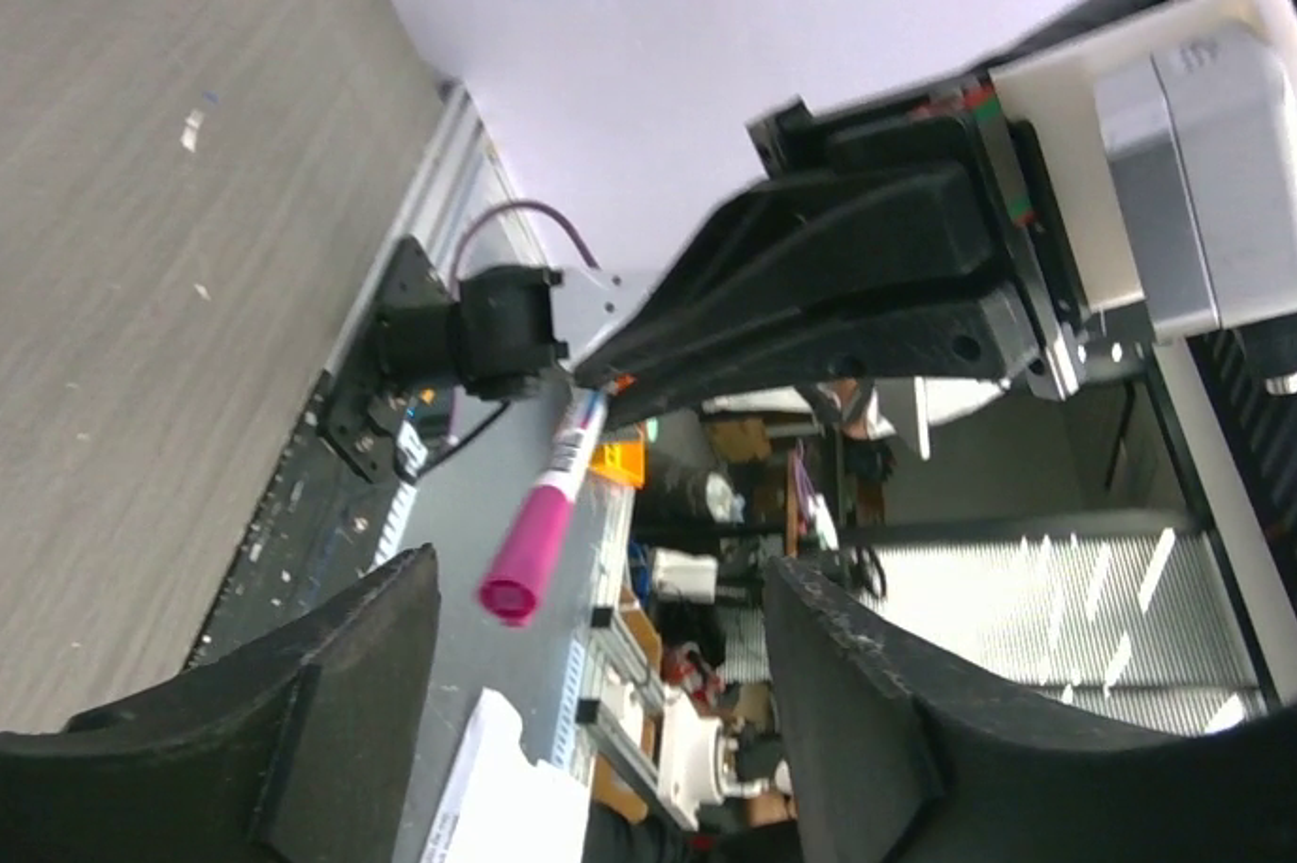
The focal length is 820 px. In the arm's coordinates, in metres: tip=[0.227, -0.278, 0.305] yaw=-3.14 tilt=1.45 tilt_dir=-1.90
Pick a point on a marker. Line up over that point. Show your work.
Marker: at (513, 588)
Going straight down, the gripper lands at: (531, 560)
Offset right in the image ≈ -0.002 m
Offset up in the image ≈ -0.006 m
Image right, in the arm's axes = (cos(yaw), sin(yaw)) = (cos(-3.14), sin(-3.14)) = (-1.000, -0.002)
Image up, in the arm's axes = (-sin(yaw), cos(yaw)) = (0.002, -1.000)
Move = offset right × image right + offset up × image up = -0.002 × (-1.000, -0.002) + (-0.006) × (0.002, -1.000) = (0.002, 0.006) m
New position = tip + move = (0.227, -0.278) + (0.002, 0.006) = (0.229, -0.272) m
Length of the move = √(0.002² + 0.006²) = 0.006 m
Lined up before moving (within 0.02 m)? 0.006 < 0.02, so yes
